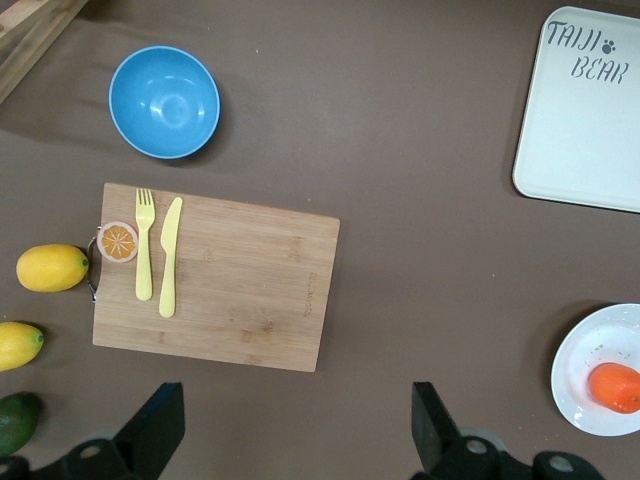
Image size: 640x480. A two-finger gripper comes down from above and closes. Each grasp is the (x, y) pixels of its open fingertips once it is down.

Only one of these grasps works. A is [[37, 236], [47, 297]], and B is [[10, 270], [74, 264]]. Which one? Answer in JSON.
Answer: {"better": "A", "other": "finger_hits_object"}

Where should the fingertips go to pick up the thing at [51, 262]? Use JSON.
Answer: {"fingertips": [[44, 236], [71, 294]]}

